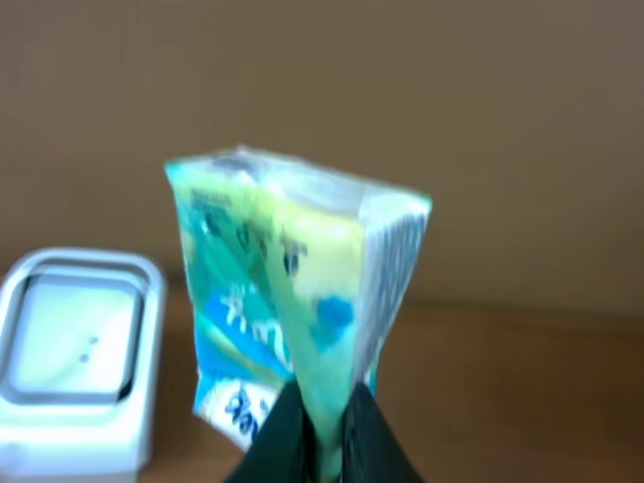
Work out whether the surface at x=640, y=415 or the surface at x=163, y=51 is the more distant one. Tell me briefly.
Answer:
Looks like the surface at x=640, y=415.
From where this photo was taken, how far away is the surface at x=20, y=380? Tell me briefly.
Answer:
The surface at x=20, y=380 sits about 241 millimeters away.
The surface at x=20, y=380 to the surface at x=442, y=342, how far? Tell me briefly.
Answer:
About 333 millimeters, straight-line.
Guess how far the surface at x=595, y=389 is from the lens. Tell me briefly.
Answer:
It's 428 millimeters away.
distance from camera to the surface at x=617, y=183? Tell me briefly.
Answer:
The depth is 331 millimeters.
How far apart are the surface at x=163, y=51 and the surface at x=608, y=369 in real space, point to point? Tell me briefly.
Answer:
About 503 millimeters apart.
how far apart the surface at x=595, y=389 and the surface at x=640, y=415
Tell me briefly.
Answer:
About 49 millimeters.
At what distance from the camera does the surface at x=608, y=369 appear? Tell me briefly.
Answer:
About 451 millimeters.
